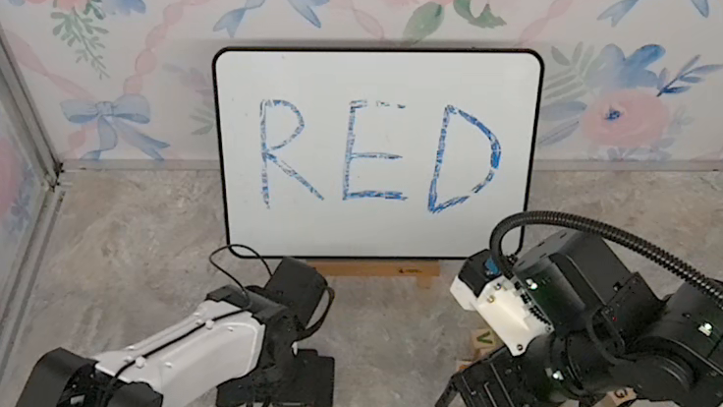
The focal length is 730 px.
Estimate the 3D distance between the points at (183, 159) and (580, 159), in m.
0.687
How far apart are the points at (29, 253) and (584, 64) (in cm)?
92.1
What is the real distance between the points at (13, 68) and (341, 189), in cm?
53.8
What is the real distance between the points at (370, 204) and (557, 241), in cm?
47.6
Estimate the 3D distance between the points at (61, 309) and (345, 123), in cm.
49.4
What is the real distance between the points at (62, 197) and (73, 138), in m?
0.101
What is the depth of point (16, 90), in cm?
112.2
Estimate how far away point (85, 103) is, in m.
1.174
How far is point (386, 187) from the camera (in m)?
1.002
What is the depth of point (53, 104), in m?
1.175
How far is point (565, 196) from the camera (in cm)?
120.1
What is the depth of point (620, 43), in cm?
109.6
